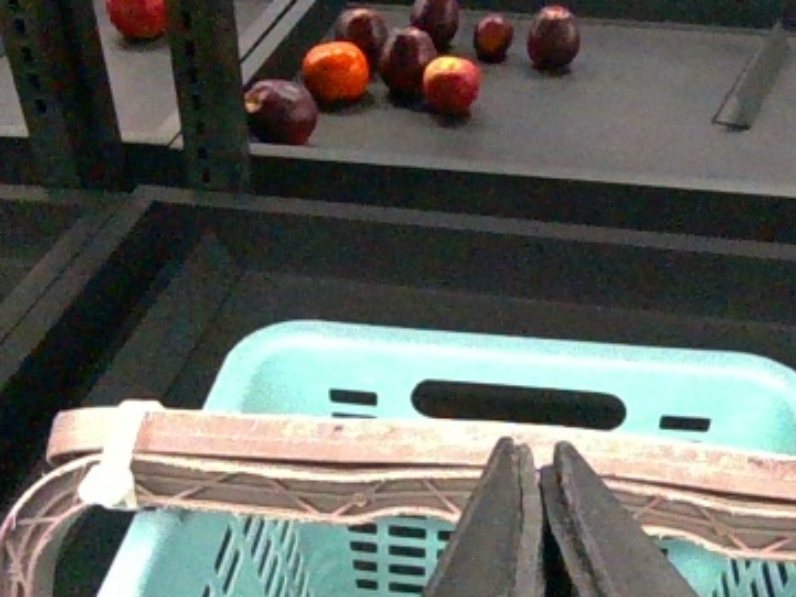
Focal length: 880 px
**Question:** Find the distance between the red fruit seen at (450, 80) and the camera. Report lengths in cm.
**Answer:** Estimated at 114.7 centimetres.

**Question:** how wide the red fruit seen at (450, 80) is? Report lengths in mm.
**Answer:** I'd estimate 72 millimetres.

